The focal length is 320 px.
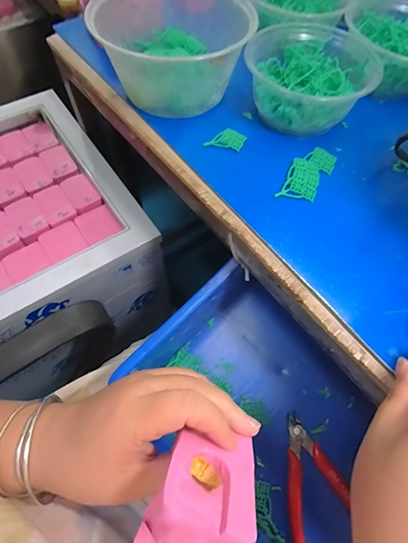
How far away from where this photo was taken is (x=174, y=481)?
15.2 centimetres

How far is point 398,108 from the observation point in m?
0.38

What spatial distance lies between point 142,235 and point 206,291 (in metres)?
0.17

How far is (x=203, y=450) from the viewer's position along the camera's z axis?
7.11 inches

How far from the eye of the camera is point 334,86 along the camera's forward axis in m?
0.32

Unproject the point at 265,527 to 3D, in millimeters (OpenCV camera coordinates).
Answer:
(61, 252, 314)

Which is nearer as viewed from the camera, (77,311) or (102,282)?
(77,311)

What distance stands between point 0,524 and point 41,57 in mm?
821

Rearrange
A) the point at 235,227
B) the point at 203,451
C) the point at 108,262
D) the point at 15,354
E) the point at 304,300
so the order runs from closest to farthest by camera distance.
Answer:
the point at 203,451 < the point at 304,300 < the point at 235,227 < the point at 15,354 < the point at 108,262

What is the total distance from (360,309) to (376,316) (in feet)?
0.04

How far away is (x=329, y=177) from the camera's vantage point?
1.049 feet

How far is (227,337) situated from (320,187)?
0.20m

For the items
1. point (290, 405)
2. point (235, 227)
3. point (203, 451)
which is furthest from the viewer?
point (290, 405)

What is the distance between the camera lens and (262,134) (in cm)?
35.4

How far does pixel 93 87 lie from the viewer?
386 mm

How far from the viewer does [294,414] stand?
348mm

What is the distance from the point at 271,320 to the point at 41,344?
28.6 cm

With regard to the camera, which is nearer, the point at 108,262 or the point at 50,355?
the point at 50,355

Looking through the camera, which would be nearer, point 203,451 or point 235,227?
point 203,451

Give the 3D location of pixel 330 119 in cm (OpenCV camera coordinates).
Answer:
(12.9, -15.6, 32.7)

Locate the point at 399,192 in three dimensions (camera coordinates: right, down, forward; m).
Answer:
(0.196, -0.079, 0.319)

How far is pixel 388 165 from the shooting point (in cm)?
33.3

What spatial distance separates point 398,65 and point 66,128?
0.51 m
